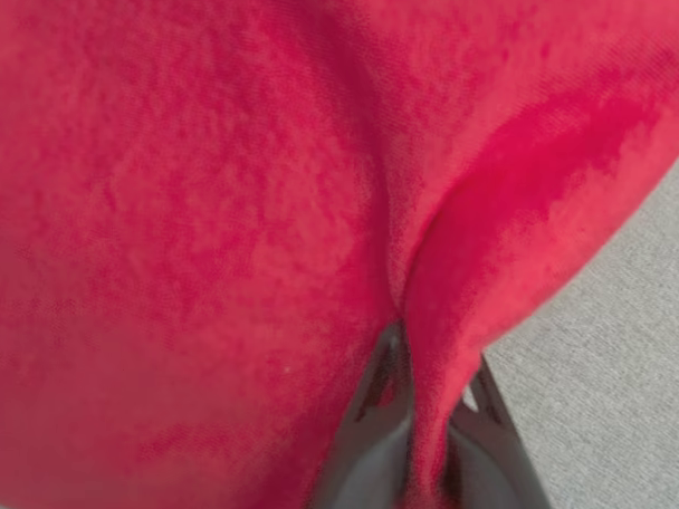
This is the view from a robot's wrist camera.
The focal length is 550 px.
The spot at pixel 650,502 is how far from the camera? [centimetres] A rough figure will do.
About 20 cm
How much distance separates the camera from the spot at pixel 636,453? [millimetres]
About 198 mm
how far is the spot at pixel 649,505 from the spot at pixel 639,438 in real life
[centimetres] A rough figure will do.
About 3 cm
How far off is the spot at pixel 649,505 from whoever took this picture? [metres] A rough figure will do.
About 0.20 m
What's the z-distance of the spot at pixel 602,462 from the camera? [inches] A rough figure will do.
About 8 in
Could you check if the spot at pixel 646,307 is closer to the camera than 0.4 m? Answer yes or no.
Yes
